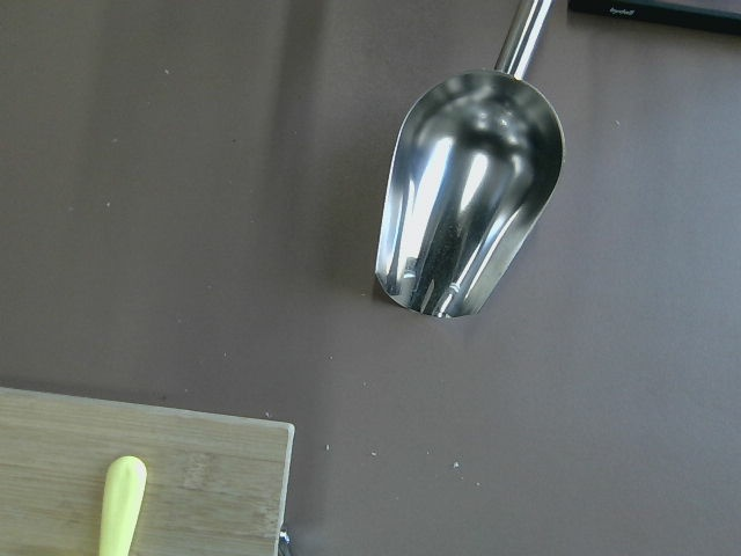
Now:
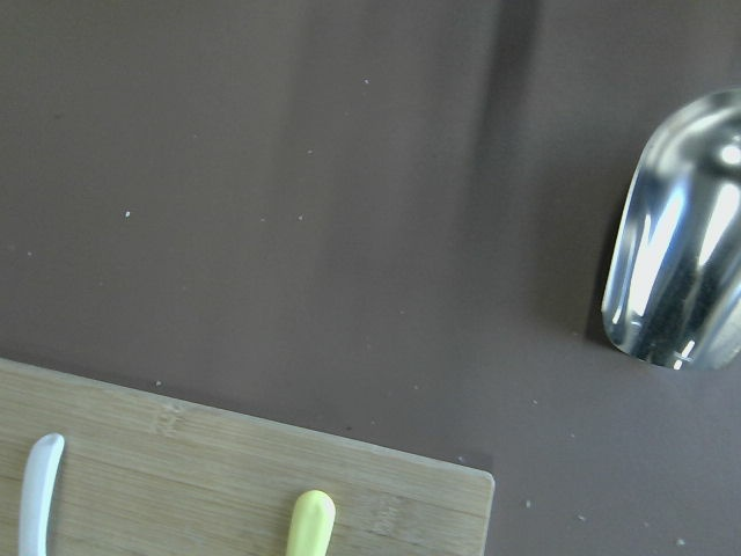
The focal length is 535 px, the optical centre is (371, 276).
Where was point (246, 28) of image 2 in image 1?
[46, 23]
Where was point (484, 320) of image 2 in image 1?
[284, 288]
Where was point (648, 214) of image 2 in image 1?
[412, 180]
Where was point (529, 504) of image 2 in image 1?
[329, 447]
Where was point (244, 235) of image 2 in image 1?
[54, 224]
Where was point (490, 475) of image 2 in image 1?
[291, 425]
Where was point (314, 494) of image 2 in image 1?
[125, 459]
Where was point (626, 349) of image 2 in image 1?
[403, 303]
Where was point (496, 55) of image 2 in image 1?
[285, 44]
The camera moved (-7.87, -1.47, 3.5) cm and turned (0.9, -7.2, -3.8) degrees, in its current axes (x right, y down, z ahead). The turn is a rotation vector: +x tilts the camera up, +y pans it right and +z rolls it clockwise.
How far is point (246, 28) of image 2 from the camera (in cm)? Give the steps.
In image 1: (46, 23)
Lens distortion: small
Corrected for the turn = (46, 23) rotated by (-0.9, 7.2, 3.8) degrees = (149, 31)
Disparity in x = 149 - 246 = -97 px
Pixels from centre = 149 - 371 = -222 px
Depth = (focal length × move right - pixels from centre × move ahead) / disparity = (535 × (-7.87) - (-222) × 3.5) / (-97) = (-4210.45 - (-777)) / (-97) = -3433.45 / (-97) = 35.4 cm
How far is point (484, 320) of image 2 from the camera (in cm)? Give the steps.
In image 1: (284, 288)
Lens distortion: small
Corrected for the turn = (284, 288) rotated by (-0.9, 7.2, 3.8) degrees = (351, 293)
Disparity in x = 351 - 484 = -133 px
Pixels from centre = 351 - 371 = -20 px
Depth = (focal length × move right - pixels from centre × move ahead) / disparity = (535 × (-7.87) - (-20) × 3.5) / (-133) = (-4210.45 - (-70)) / (-133) = -4140.45 / (-133) = 31.1 cm
